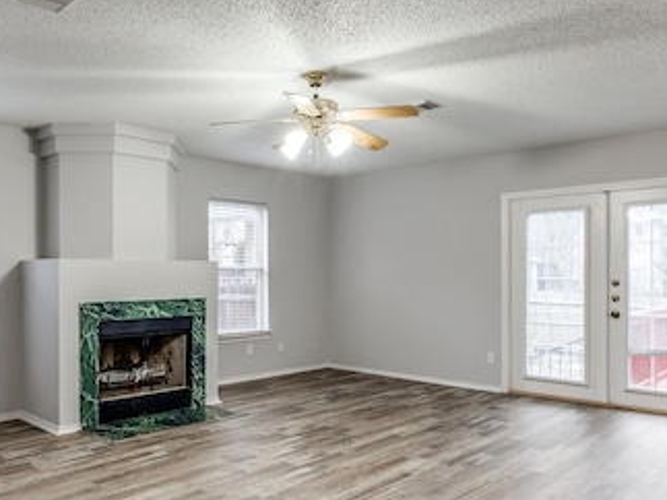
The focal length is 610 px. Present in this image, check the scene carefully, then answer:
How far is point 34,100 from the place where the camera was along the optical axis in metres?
4.50

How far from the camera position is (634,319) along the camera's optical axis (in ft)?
19.7

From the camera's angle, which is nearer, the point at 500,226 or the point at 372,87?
the point at 372,87

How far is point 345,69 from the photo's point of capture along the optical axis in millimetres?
4007

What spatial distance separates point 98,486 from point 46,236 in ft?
8.80

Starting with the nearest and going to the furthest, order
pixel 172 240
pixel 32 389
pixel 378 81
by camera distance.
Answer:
pixel 378 81 → pixel 32 389 → pixel 172 240

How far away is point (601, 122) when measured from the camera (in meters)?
5.66

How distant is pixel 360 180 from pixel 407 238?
3.50ft

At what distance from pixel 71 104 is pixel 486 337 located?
4814mm

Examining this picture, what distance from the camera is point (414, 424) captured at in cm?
524

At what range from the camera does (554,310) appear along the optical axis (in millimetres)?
6509

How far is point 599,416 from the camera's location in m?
5.67

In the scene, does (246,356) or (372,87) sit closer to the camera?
(372,87)

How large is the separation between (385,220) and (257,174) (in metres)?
1.70

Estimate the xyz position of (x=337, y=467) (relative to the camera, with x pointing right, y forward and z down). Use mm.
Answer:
(15, 4021, 1454)

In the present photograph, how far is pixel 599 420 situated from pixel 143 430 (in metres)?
3.91

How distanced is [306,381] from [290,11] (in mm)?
4947

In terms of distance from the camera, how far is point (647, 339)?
594cm

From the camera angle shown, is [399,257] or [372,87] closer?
[372,87]

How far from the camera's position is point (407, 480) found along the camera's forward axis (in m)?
3.82

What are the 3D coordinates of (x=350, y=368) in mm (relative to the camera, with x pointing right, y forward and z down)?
(190, 8087, 1584)

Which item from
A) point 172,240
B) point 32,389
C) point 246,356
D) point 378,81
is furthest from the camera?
point 246,356

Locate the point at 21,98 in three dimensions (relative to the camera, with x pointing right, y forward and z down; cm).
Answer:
(-235, 443, -113)
